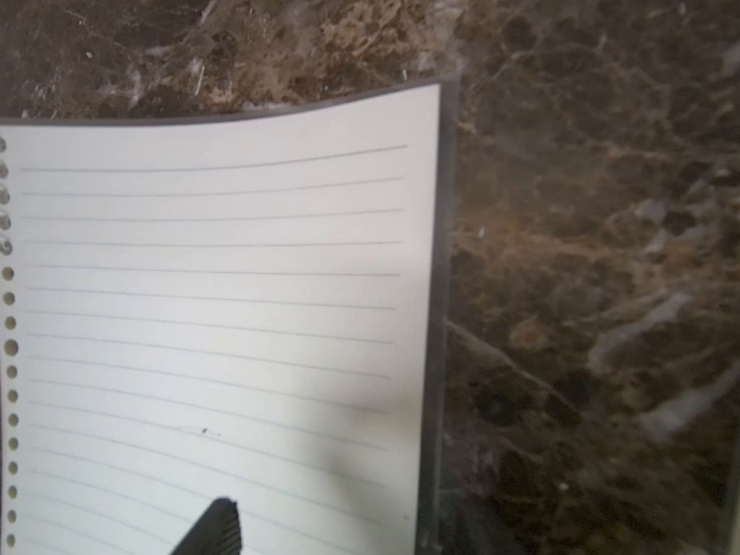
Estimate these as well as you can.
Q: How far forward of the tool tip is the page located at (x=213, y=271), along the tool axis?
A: Ignoring sideways offset, the page located at (x=213, y=271) is ahead of the fingertips along the approach axis by 0.073 m.
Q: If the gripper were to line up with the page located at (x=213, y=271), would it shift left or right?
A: To center on the page located at (x=213, y=271), the arm must translate left.
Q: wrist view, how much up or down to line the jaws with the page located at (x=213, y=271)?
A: In the eye-in-hand camera, the up/down gap between the gripper's aim and the page located at (x=213, y=271) is 0.025 m up.
